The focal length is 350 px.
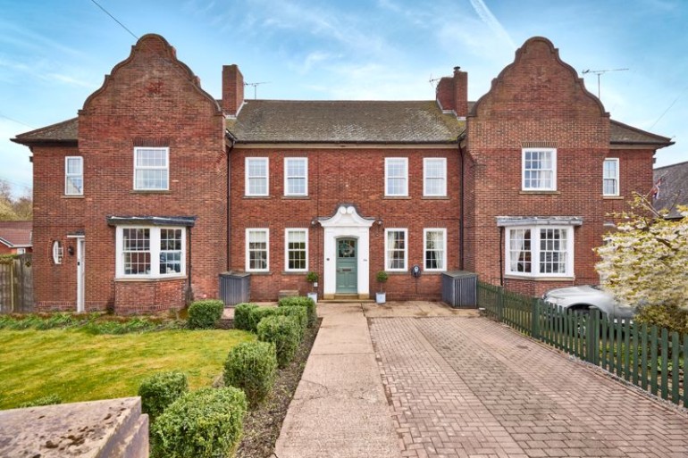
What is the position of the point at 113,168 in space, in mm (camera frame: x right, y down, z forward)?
(-8955, -2356, 13414)

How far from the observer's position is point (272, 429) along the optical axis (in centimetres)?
465

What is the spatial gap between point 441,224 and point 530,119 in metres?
5.54

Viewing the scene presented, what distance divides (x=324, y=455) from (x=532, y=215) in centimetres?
1333

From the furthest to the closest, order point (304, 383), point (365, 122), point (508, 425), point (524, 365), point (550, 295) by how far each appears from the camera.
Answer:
1. point (365, 122)
2. point (550, 295)
3. point (524, 365)
4. point (304, 383)
5. point (508, 425)

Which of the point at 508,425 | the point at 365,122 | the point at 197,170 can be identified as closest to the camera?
the point at 508,425

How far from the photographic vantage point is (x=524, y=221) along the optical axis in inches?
526

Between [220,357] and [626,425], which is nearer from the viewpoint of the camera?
[626,425]

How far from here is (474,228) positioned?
1412cm

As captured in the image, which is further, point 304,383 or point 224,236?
point 224,236

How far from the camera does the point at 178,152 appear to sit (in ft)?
44.3

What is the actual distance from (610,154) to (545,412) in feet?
47.6

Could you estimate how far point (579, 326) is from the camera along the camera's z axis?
755 centimetres

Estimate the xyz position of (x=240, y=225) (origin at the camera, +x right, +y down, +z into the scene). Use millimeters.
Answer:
(-4470, -155, 14984)

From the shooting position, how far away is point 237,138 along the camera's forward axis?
1474cm

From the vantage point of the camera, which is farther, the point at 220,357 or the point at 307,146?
the point at 307,146

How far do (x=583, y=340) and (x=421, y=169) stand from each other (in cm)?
935

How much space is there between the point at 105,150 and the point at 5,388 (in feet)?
32.3

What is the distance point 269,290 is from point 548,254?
11387 mm

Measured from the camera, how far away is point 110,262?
13180 millimetres

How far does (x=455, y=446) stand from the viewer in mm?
4270

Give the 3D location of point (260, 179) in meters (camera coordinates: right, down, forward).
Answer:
(-3.64, -2.18, 15.07)

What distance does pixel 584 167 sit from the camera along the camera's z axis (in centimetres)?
1419
